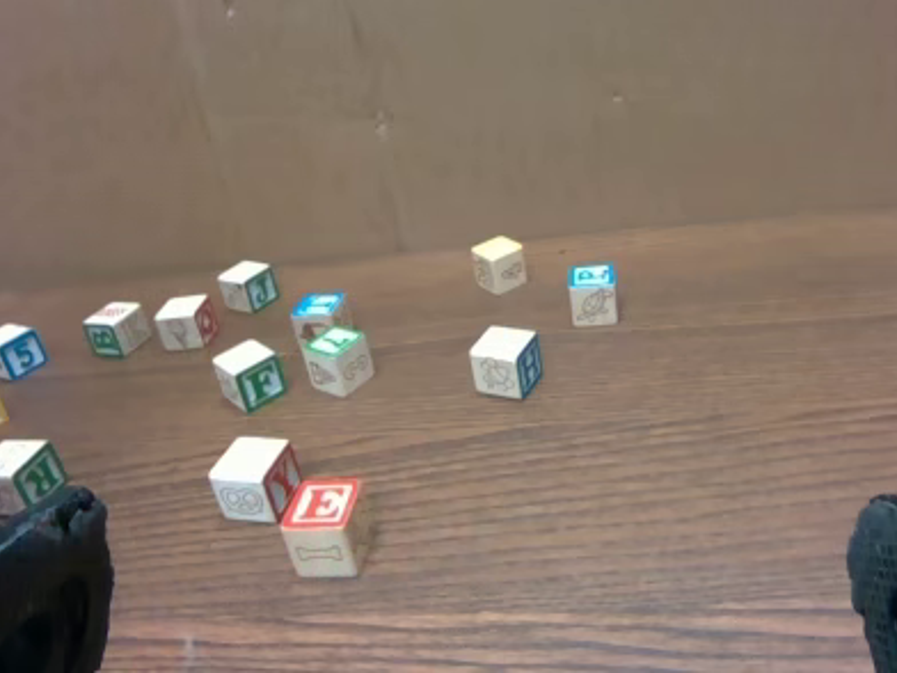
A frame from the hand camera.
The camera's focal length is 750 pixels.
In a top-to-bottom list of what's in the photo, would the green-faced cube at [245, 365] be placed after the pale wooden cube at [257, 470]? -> No.
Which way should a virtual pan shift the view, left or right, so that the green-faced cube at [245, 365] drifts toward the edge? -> Right.
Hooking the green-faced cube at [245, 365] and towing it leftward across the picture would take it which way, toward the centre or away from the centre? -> Away from the centre.
